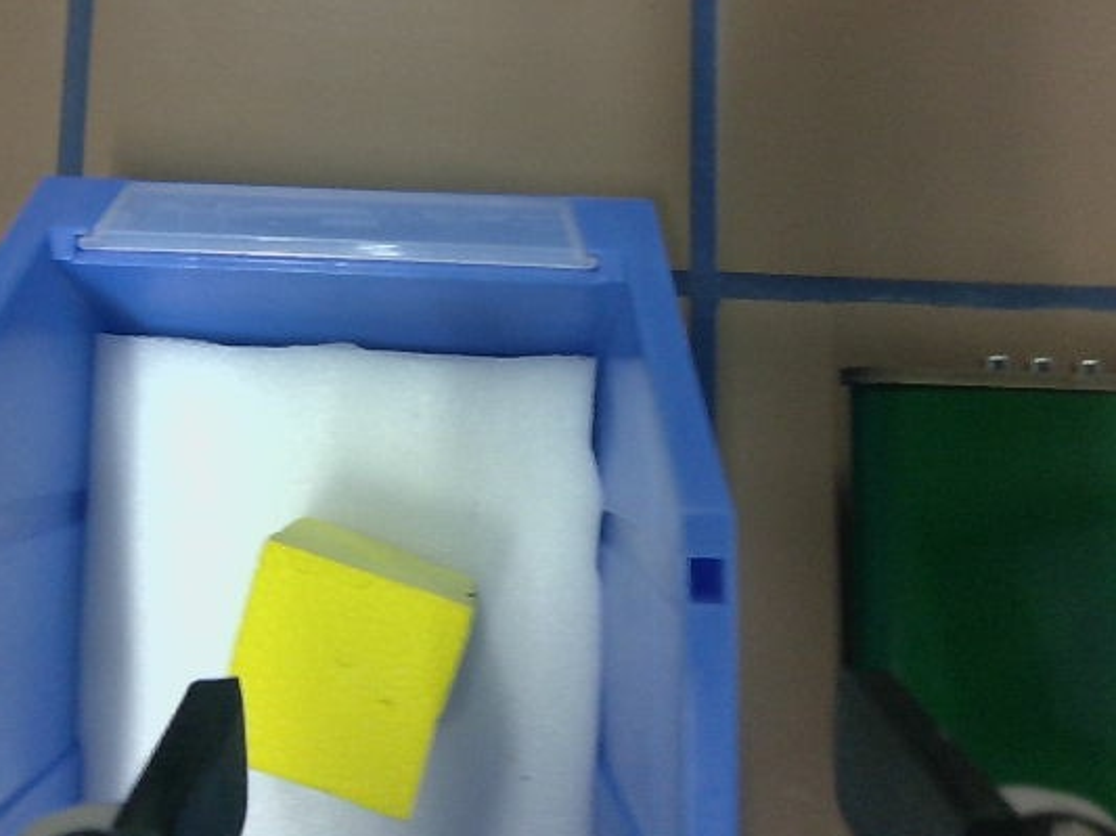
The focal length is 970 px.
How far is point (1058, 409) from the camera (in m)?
0.289
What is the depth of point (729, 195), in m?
0.363
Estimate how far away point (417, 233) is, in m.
0.300
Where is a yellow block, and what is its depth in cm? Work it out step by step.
Position in the image: (354, 665)
Endpoints: (239, 629), (447, 700)
Size in the image = √((447 − 239)² + (700 − 629)²) = 220 px
Actual size ≈ 5.9 cm
Depth = focal length × actual size ÷ size in the image = 970 × 5.9 ÷ 220 = 26.0 cm
